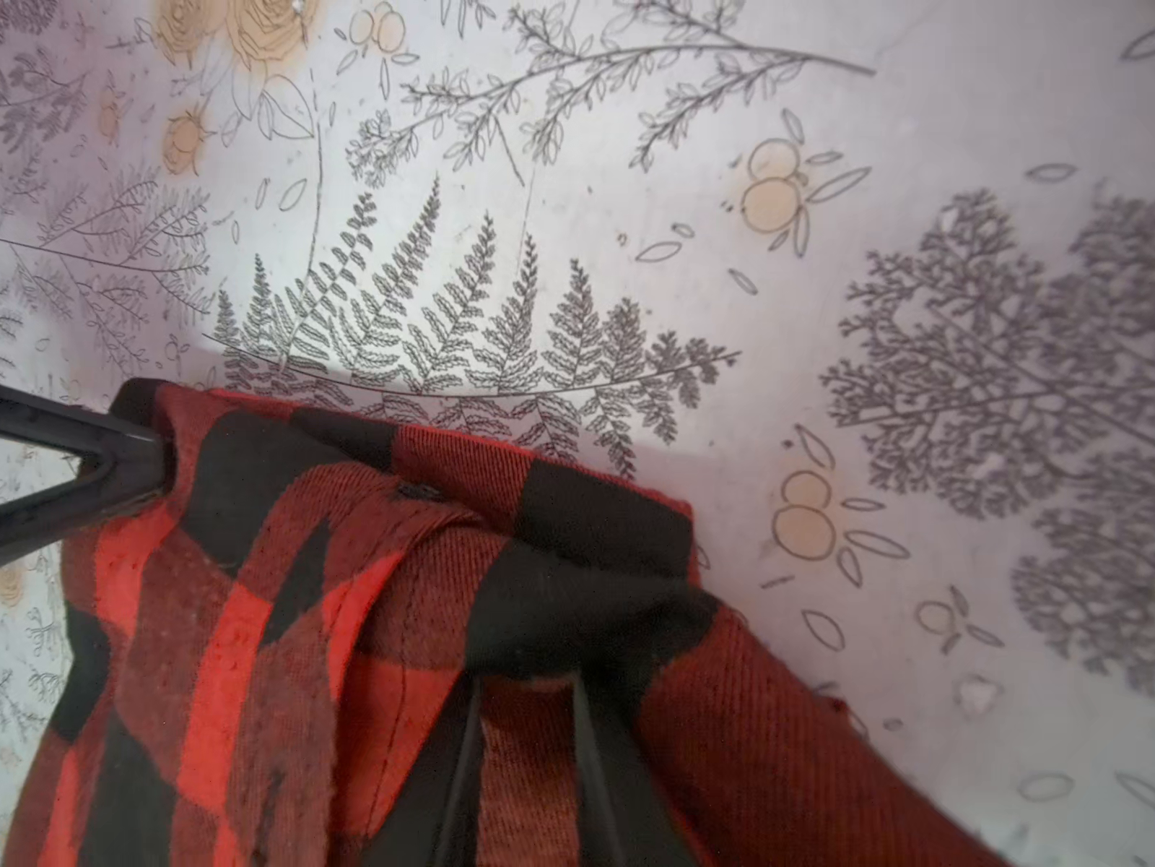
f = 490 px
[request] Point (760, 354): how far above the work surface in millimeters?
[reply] It's 0 millimeters up.
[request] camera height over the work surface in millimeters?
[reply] The camera is at 108 millimeters.
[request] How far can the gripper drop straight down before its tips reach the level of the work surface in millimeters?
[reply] I'd estimate 24 millimeters.
